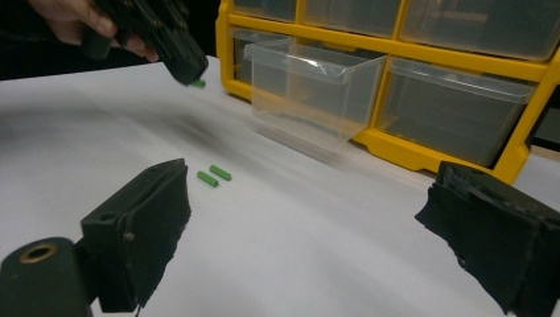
* **point (317, 167) to the drawer at (311, 93) straight line:** 7.6 centimeters
* **more remote of point (115, 141) and the drawer at (311, 93):** Point (115, 141)
* **lens-to-point (453, 85) distance:** 25.0 centimeters
* **point (225, 119) z-depth:** 38.4 centimeters
* **distance camera to point (128, 222):** 6.5 centimeters
* **sensor-to-point (317, 167) distance:** 29.6 centimeters
* **point (145, 105) depth value:** 41.0 centimeters
* **depth reading for point (217, 222):** 21.8 centimeters
